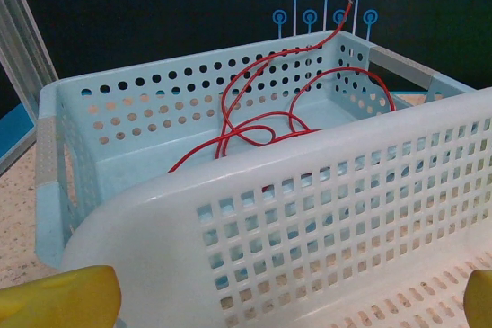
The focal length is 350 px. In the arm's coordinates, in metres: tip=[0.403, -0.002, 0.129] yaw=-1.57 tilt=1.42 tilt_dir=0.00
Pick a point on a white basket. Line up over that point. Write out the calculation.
White basket: at (358, 232)
Spot straight below the gripper: below the picture
Gap right in the picture ≈ 0.039 m
Gap up in the picture ≈ 0.083 m
Picture right, in the arm's axes = (cos(yaw), sin(yaw)) = (cos(-1.57), sin(-1.57)) = (0.001, -1.000)
Picture up, in the arm's axes = (-sin(yaw), cos(yaw)) = (1.000, 0.001)
Move = gap right × picture right + gap up × picture up = 0.039 × (0.001, -1.000) + 0.083 × (1.000, 0.001) = (0.083, -0.039) m
Goal = tip + move = (0.403, -0.002) + (0.083, -0.039) = (0.486, -0.041) m
Distance to move = √(0.083² + (-0.039)²) = 0.092 m
Already lined up (within 0.02 m)? 0.092 ≥ 0.02, so no
